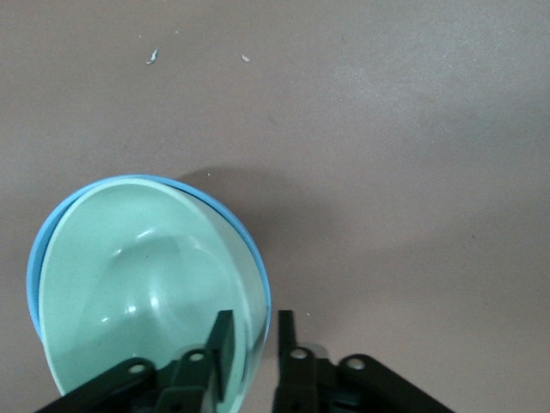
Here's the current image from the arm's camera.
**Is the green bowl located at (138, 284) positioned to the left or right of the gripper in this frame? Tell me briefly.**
Easy: left.

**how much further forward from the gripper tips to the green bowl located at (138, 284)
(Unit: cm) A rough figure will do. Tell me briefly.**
4 centimetres from the fingertips.

